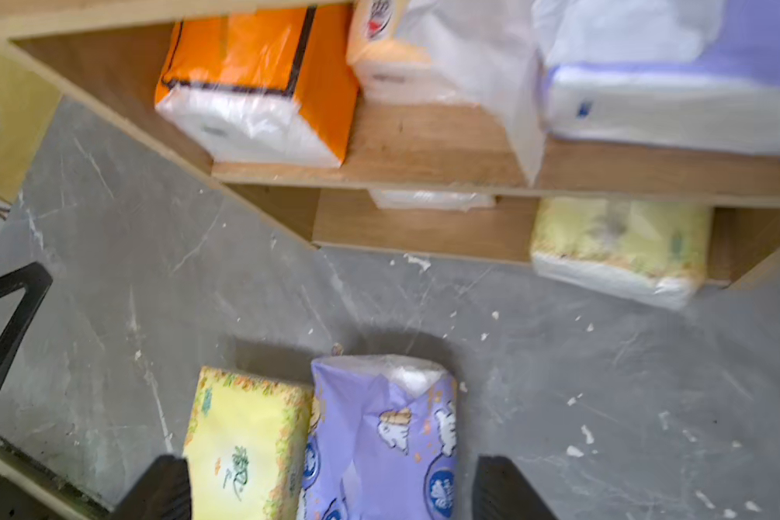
which closer to hand, the pale yellow pack near (x=618, y=246) or the lavender pack near (x=715, y=56): The lavender pack
end effector tip to the orange pack near (x=254, y=73) distance: 0.180 metres
